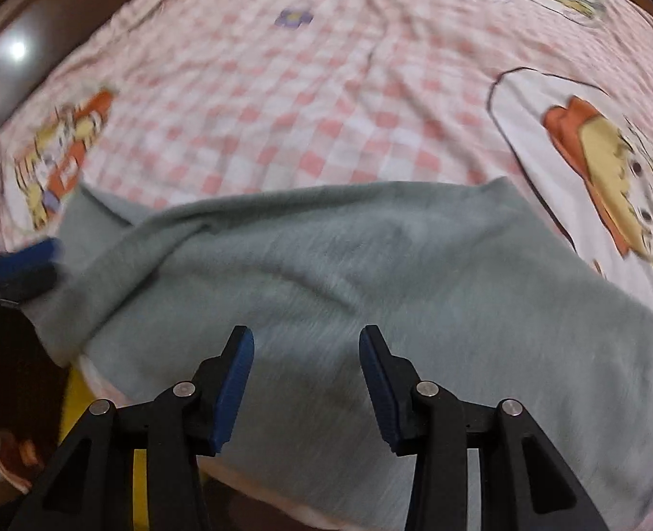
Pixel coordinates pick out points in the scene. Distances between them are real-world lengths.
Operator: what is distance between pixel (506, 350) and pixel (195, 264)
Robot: 18.3 cm
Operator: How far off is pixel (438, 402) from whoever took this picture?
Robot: 7.1 cm
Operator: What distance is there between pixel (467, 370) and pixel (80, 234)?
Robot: 31.4 cm
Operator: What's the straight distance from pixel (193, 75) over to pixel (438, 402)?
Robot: 36.5 cm
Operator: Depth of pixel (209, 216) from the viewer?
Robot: 16.8 cm
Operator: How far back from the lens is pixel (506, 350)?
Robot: 13.1 cm
